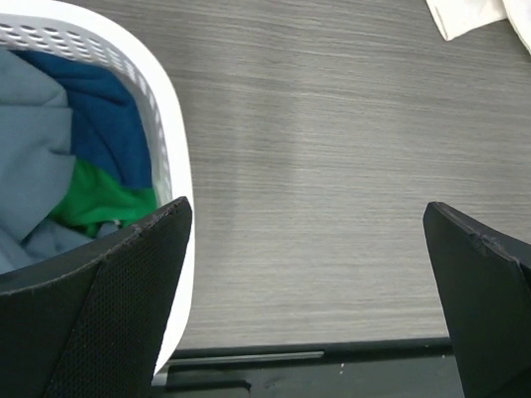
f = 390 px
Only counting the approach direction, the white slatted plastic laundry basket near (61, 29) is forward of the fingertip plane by 11.8 centimeters.
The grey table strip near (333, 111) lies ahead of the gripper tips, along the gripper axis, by 16.9 centimeters.
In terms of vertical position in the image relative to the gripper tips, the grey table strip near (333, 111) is further up.
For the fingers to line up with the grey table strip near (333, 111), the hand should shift 1.6 centimeters to the right.
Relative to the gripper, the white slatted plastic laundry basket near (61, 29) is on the left.
